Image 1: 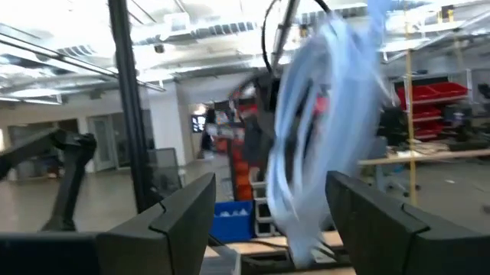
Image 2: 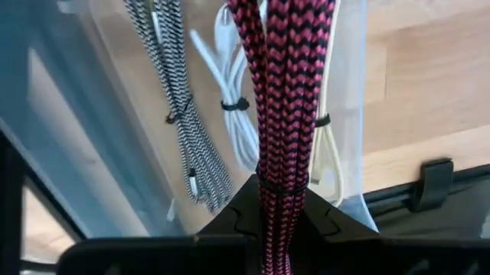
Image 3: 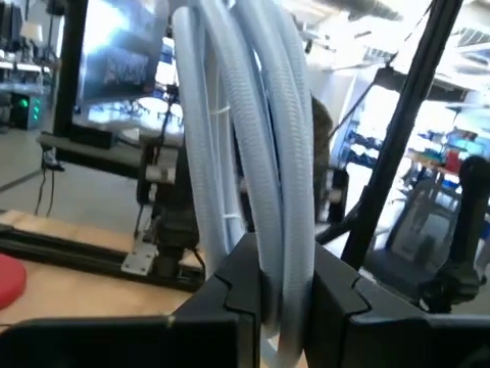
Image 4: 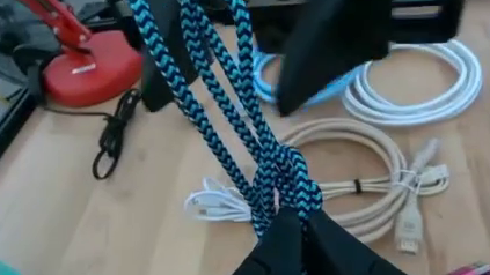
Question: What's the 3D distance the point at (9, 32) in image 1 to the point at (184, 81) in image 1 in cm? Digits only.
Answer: 275

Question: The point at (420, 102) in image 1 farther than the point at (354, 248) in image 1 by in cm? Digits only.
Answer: 453

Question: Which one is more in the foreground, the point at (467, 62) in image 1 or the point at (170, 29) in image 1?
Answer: point at (170, 29) in image 1

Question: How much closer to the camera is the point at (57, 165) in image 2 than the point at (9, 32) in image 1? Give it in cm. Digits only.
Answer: 327

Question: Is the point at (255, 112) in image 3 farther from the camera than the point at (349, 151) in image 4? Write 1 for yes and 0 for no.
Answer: 0

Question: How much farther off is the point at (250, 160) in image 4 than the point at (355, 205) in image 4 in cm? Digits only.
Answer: 6

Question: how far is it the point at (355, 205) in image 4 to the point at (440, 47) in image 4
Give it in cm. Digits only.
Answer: 23

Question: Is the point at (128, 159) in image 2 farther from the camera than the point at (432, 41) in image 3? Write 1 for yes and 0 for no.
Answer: 0

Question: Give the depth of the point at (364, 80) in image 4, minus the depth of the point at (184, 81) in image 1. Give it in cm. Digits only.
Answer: -486

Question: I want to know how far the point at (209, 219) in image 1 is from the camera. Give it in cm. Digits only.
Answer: 9

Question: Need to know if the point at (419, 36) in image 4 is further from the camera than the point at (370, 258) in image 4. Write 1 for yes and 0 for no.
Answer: 1

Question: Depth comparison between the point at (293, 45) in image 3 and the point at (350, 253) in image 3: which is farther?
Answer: point at (350, 253) in image 3

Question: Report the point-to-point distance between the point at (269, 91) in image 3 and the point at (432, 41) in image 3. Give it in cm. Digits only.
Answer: 65

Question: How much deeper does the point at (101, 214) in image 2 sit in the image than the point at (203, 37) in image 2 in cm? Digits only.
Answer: 7

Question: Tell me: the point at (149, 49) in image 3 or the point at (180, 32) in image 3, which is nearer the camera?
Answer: point at (180, 32) in image 3

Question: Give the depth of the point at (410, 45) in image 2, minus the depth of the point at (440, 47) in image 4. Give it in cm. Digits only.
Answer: -26

